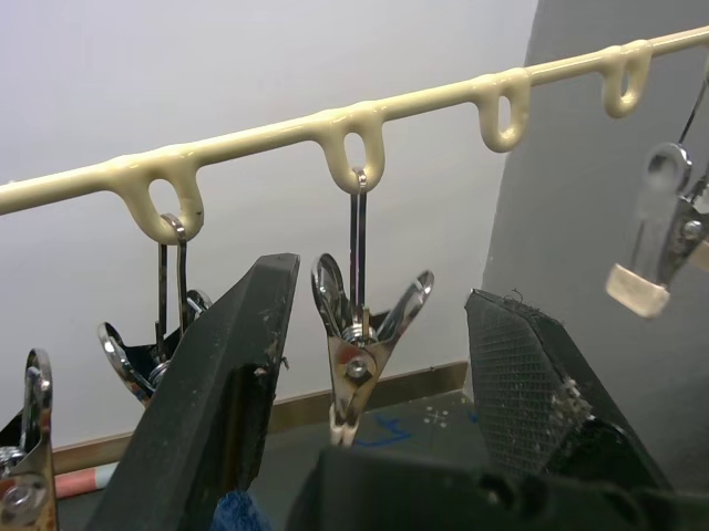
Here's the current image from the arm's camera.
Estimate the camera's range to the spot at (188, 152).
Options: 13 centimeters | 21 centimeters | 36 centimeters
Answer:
13 centimeters
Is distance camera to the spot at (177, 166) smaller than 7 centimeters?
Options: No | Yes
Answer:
No
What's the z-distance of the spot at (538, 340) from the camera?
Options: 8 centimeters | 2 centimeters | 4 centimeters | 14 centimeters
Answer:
8 centimeters
